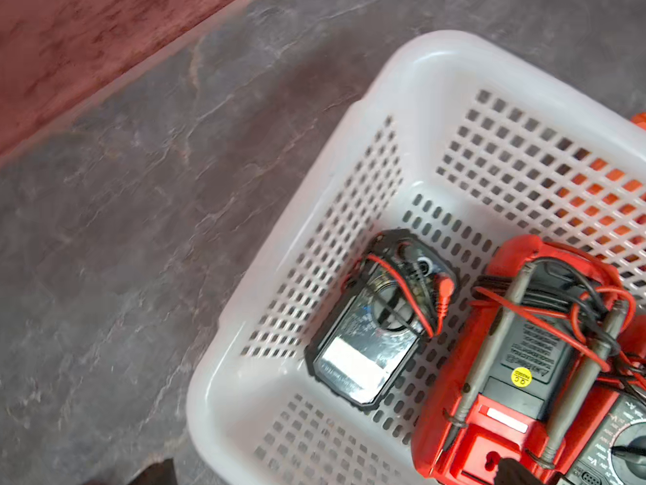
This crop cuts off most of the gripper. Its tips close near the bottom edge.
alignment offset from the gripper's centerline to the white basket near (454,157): right by 8.9 cm and up by 6.1 cm
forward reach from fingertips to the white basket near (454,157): 19.3 cm
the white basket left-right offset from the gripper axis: right by 8.9 cm
